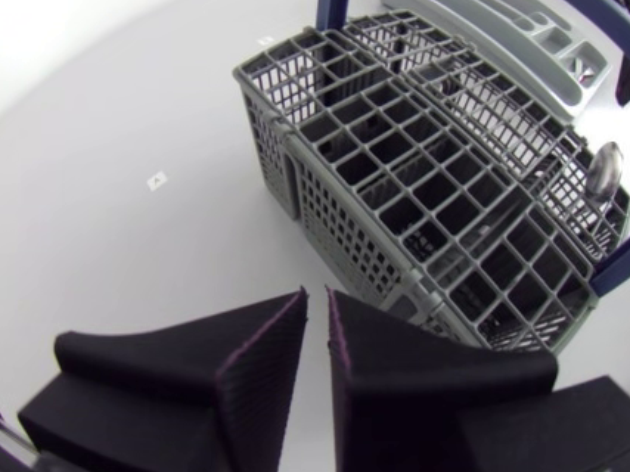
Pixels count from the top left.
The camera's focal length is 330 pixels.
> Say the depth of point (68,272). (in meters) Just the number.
0.248
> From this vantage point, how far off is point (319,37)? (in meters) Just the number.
0.180
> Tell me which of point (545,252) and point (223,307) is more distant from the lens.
point (223,307)
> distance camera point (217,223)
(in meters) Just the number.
0.266
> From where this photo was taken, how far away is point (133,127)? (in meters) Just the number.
0.318
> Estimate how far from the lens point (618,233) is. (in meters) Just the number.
0.125
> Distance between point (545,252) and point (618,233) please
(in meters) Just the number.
0.058
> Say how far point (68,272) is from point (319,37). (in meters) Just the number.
0.288
